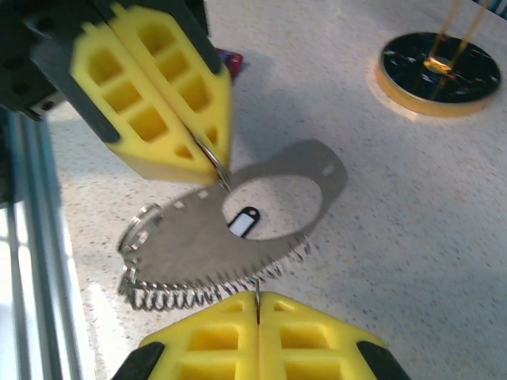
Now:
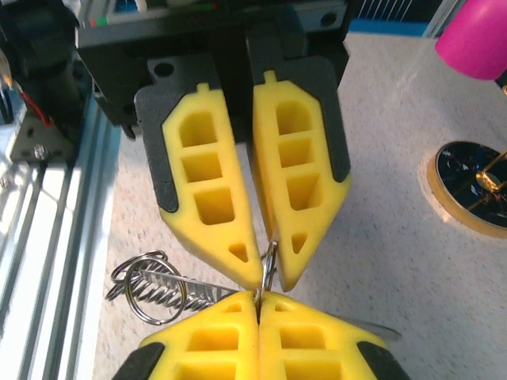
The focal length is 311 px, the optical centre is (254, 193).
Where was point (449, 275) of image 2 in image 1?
[428, 169]
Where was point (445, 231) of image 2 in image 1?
[412, 128]
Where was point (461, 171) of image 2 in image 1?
[409, 64]
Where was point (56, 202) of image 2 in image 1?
[7, 242]
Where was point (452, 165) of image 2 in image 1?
[398, 61]
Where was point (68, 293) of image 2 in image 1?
[49, 325]
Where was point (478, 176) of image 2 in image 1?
[426, 63]
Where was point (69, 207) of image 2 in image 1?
[21, 242]
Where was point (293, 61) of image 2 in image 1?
moved
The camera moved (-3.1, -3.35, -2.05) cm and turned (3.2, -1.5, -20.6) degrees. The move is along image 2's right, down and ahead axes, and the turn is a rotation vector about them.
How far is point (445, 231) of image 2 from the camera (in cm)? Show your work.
Match in image 1: (412, 128)
Lens distortion: small
Corrected for the turn = (412, 128) rotated by (-3.2, 1.5, 20.6) degrees = (431, 206)
Parallax in y = 206 − 231 = -25 px
Pixels from centre = 206 − 193 = 13 px
Depth = (focal length × move down − pixels from centre × move ahead) / parallax = (311 × (-3.35) − 13 × (-2.05)) / (-25) = (-1041.85 − (-26.65)) / (-25) = -1015.2 / (-25) = 40.6 cm
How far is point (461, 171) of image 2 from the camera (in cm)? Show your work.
Match in image 1: (409, 64)
Lens distortion: small
Corrected for the turn = (409, 64) rotated by (-3.2, 1.5, 20.6) degrees = (449, 145)
Parallax in y = 145 − 171 = -26 px
Pixels from centre = 145 − 193 = -48 px
Depth = (focal length × move down − pixels from centre × move ahead) / parallax = (311 × (-3.35) − (-48) × (-2.05)) / (-26) = (-1041.85 − 98.4) / (-26) = -1140.25 / (-26) = 43.9 cm
